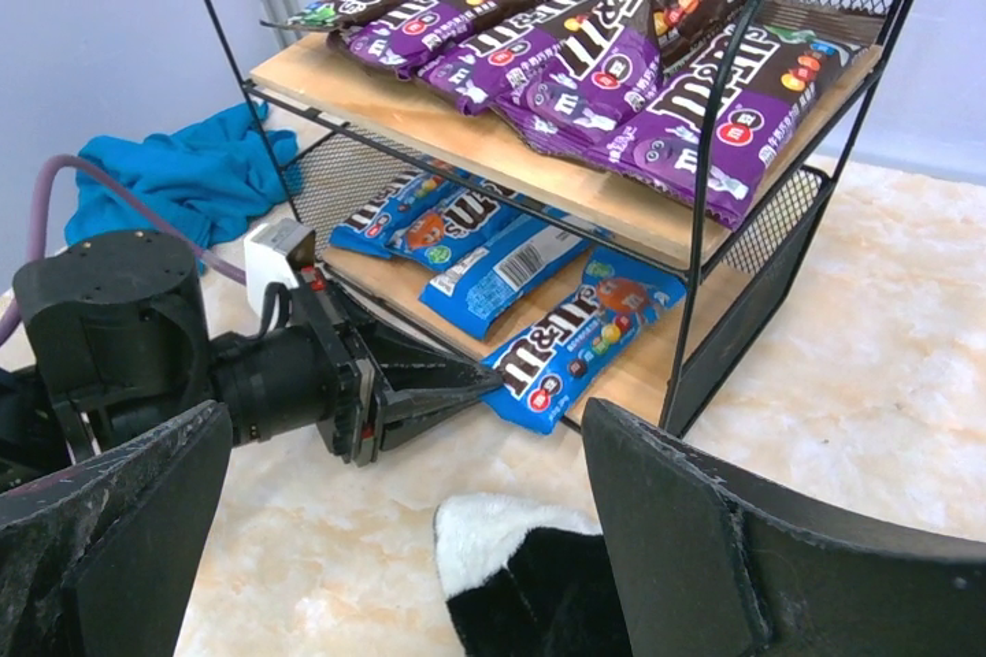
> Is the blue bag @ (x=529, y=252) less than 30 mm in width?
no
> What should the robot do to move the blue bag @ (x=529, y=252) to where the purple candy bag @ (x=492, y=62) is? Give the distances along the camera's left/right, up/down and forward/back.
left 39 mm, up 72 mm, back 121 mm
